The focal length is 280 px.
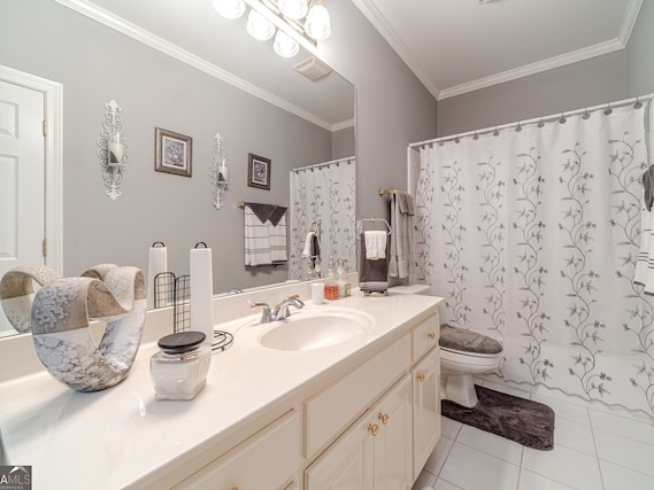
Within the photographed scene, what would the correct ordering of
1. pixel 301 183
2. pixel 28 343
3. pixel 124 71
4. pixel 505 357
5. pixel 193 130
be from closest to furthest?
1. pixel 28 343
2. pixel 124 71
3. pixel 193 130
4. pixel 301 183
5. pixel 505 357

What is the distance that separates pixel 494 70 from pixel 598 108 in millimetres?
1034

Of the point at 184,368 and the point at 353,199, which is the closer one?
the point at 184,368

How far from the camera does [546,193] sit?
1.80 meters

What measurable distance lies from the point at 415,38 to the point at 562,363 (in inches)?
93.7

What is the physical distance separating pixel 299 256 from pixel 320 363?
721 mm

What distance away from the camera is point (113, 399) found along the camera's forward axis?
0.52 meters

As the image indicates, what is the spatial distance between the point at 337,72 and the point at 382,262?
1039 millimetres

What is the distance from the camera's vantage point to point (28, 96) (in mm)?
644

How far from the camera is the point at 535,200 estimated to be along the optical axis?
182cm

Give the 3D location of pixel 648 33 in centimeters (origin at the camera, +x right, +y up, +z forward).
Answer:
(178, 117, 157)

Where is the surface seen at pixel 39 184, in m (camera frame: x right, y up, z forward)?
(-0.67, 0.14, 0.65)

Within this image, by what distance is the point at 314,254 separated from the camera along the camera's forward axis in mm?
1425

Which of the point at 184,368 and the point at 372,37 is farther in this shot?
the point at 372,37

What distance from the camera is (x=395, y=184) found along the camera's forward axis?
80.5 inches

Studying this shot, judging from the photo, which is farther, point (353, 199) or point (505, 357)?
point (505, 357)

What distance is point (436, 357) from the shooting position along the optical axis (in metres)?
1.30

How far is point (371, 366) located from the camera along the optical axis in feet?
2.74

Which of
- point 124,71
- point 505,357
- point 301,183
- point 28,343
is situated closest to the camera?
point 28,343

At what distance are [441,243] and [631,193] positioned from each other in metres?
1.03

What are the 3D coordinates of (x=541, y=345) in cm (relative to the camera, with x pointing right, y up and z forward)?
(138, -65, 183)

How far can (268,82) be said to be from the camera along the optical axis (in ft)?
3.96

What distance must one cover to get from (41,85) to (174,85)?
32cm
